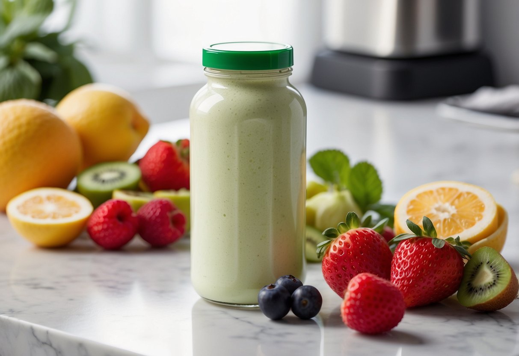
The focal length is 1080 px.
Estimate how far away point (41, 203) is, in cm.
70.6
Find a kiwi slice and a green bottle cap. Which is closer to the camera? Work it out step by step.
Kiwi slice: pixel (107, 180), depth ≈ 75.2 cm
Green bottle cap: pixel (248, 55), depth ≈ 56.9 cm
Comparison: 56.9 < 75.2
Closer to the camera: green bottle cap
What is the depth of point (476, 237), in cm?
62.2
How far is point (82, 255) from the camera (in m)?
0.685
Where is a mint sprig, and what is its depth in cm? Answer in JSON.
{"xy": [353, 180], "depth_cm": 71.0}
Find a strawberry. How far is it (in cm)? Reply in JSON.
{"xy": [427, 265], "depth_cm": 56.8}
